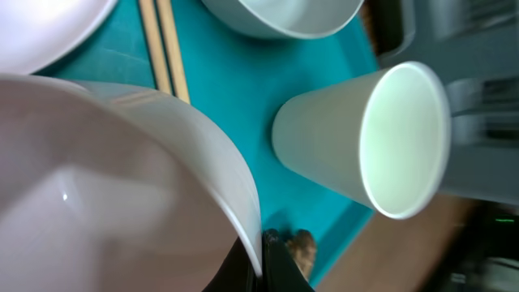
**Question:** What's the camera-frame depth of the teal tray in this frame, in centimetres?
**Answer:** 17.5 centimeters from the camera.

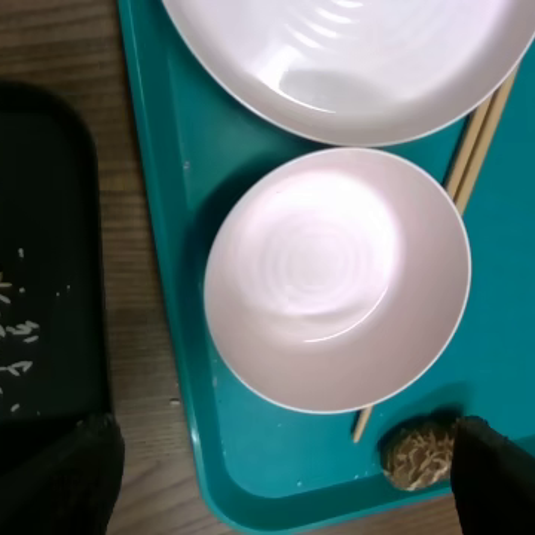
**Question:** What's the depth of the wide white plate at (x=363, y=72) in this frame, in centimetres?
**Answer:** 22.6 centimeters from the camera.

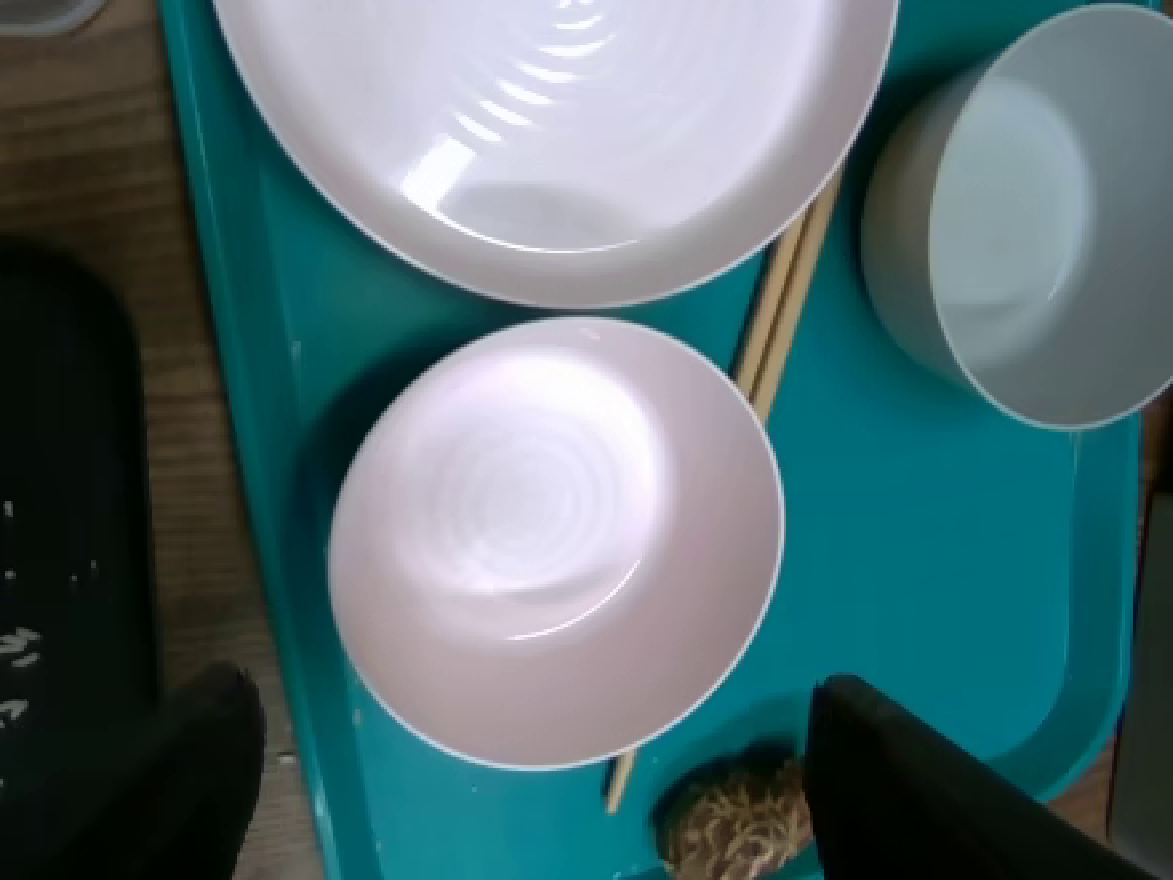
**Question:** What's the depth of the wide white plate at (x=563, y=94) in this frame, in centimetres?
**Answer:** 24.0 centimeters from the camera.

